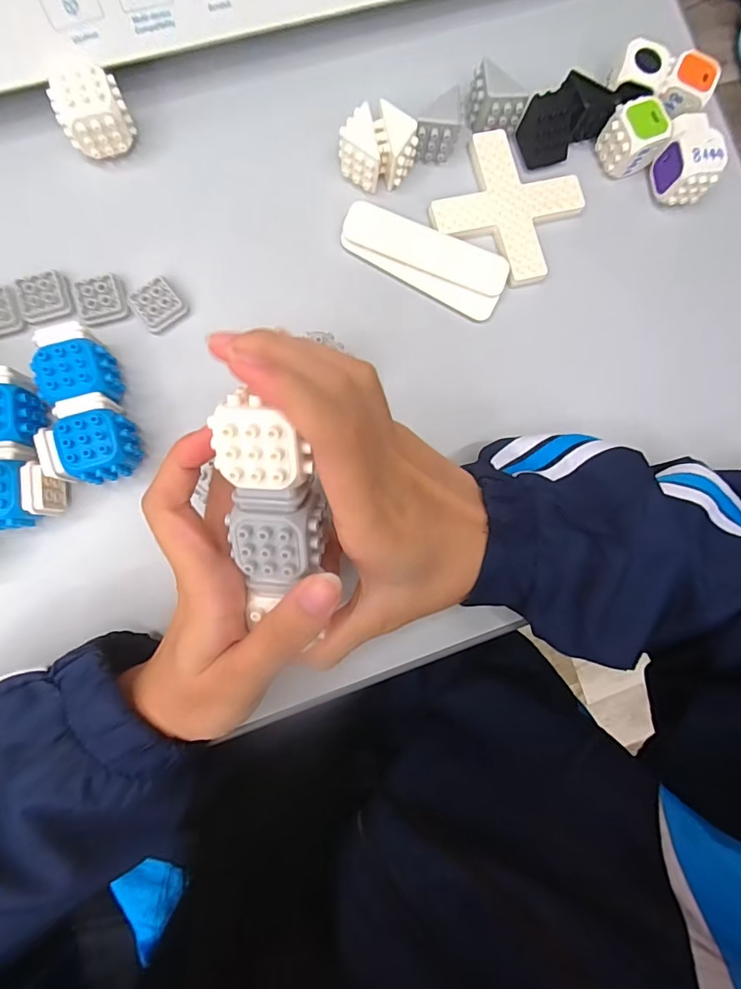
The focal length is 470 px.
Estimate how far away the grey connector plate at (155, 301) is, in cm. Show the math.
Edge pixels: (142, 286), (174, 326)
Actual size ≈ 3.1 cm
Apparent size = √((174 - 142)² + (326 - 286)²) = 51 px
Depth = focal length × actual size / apparent size = 470 × 3.1 / 51 = 28.6 cm
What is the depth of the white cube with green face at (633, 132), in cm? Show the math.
Edge pixels: (662, 104), (602, 172)
Actual size ≈ 6.0 cm
Apparent size = √((662 - 602)² + (172 - 104)²) = 91 px
Depth = focal length × actual size / apparent size = 470 × 6.0 / 91 = 31.0 cm
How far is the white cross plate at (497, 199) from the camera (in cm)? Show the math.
Edge pixels: (431, 202), (546, 275)
Actual size ≈ 9.0 cm
Apparent size = √((546 - 431)² + (275 - 202)²) = 136 px
Depth = focal length × actual size / apparent size = 470 × 9.0 / 136 = 31.1 cm
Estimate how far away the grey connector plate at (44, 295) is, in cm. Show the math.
Edge pixels: (20, 304), (71, 292)
Actual size ≈ 3.1 cm
Apparent size = √((71 - 20)² + (304 - 292)²) = 52 px
Depth = focal length × actual size / apparent size = 470 × 3.1 / 52 = 28.0 cm
